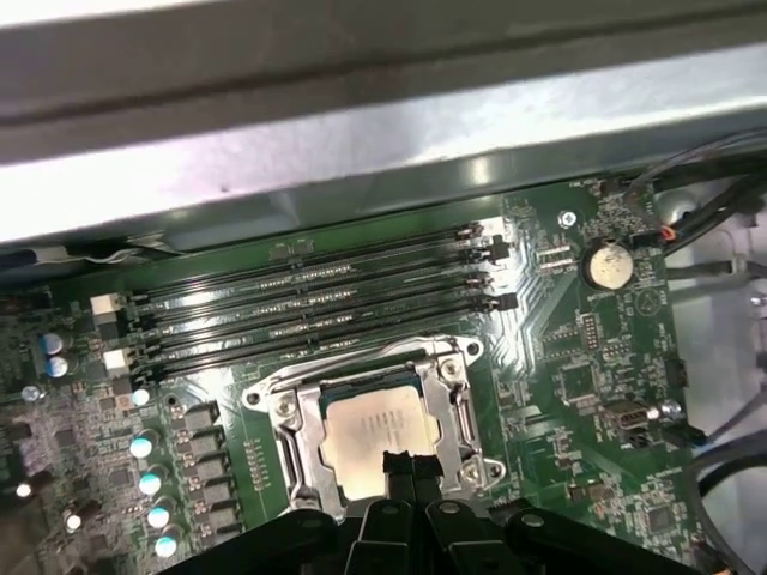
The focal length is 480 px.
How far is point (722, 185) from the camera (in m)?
0.234
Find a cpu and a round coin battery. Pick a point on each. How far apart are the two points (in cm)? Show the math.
Cpu: pixel (378, 437), depth ≈ 19.6 cm
Round coin battery: pixel (610, 265), depth ≈ 20.7 cm
Gap in the image plane ≈ 12.5 cm
Depth gap = 20.7 - 19.6 = 1.1 cm
Total distance = √(gap in the image plane² + depth gap²) = √(12.5² + 1.1²) = 12.5 cm
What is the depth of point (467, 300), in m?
0.204
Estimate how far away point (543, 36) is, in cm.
4.9
